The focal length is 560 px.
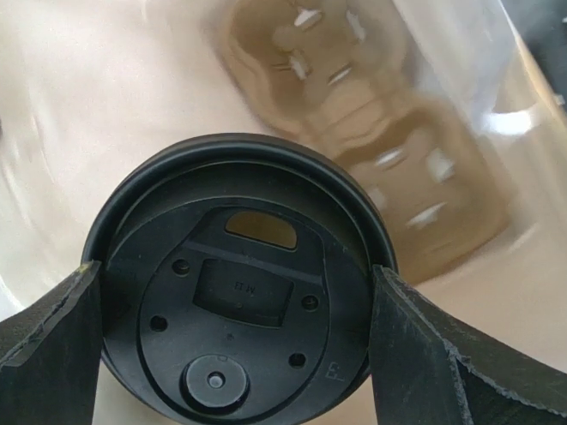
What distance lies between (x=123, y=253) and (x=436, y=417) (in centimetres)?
8.0

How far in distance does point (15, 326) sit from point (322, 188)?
79mm

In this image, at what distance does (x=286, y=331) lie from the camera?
0.14 m

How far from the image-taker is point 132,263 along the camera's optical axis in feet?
0.44

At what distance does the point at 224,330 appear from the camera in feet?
0.46

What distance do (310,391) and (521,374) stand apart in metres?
0.07

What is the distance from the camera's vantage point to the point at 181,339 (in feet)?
0.46

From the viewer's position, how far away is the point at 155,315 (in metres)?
0.14

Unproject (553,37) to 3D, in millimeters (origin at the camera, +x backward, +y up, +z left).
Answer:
(-332, 102, -156)

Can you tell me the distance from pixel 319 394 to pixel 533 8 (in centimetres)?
28.7

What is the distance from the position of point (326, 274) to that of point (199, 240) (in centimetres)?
3.2

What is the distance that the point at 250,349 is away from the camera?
0.14 meters

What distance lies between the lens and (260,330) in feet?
0.46

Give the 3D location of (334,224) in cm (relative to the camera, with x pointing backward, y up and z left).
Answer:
(-13.7, -0.3, -1.2)

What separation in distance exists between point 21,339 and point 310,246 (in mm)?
71

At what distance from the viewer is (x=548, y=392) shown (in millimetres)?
72

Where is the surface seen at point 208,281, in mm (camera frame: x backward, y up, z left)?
(-139, -17, 19)

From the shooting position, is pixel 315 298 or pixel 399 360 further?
pixel 315 298

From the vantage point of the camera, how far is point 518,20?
339mm
